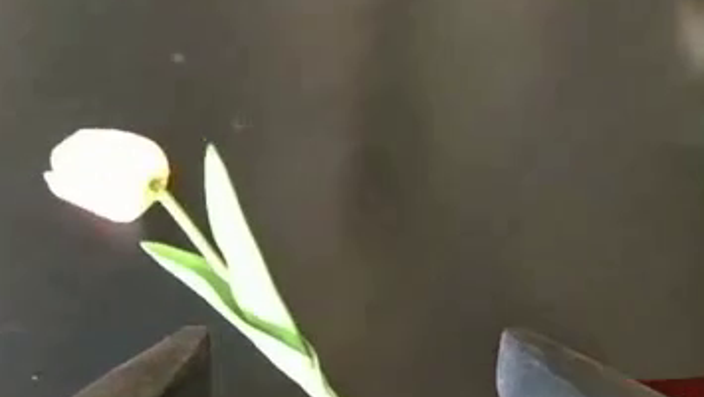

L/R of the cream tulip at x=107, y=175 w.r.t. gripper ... left
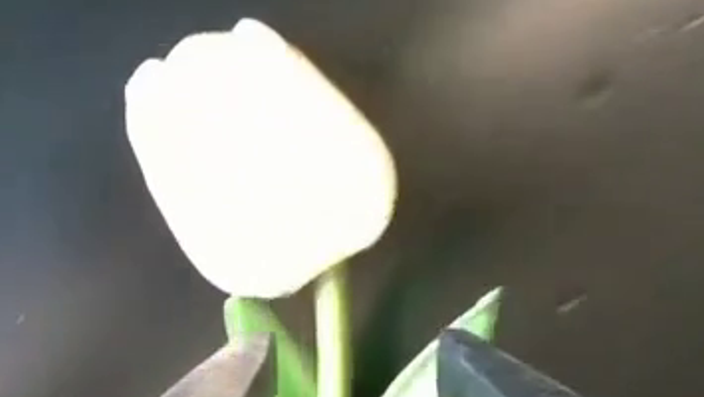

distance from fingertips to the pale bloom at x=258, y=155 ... 4.0 cm
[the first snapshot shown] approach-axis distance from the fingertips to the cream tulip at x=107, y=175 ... 16.2 cm
